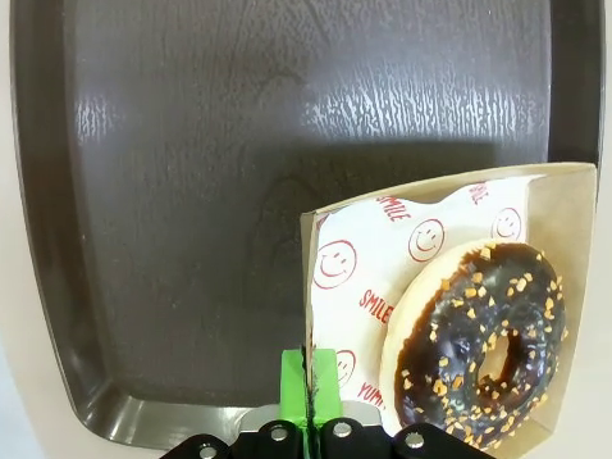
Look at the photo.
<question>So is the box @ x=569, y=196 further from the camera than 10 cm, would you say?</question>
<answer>yep</answer>
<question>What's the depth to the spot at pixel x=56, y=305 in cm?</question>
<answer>22.6</answer>
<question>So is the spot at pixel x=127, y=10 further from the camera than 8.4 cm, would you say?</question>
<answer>yep</answer>
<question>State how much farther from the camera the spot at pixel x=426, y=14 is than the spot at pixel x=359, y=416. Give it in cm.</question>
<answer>8.7</answer>
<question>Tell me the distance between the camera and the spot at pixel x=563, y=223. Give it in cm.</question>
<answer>16.6</answer>
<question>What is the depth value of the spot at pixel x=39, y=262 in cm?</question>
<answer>21.3</answer>
